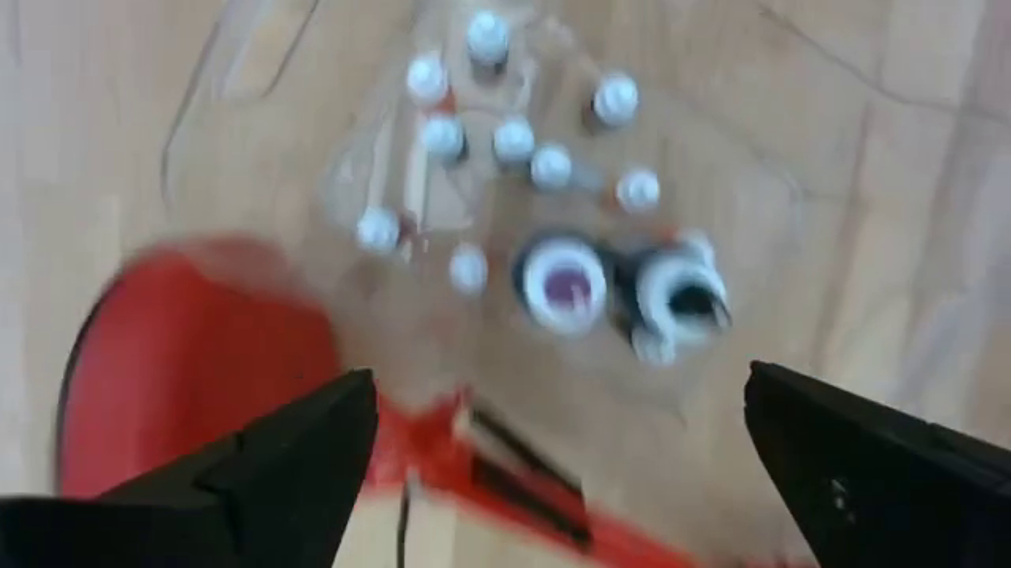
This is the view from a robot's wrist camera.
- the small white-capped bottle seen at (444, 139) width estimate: 1.9 centimeters.
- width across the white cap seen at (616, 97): 1.8 centimeters.
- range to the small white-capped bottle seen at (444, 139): 23.1 centimeters.
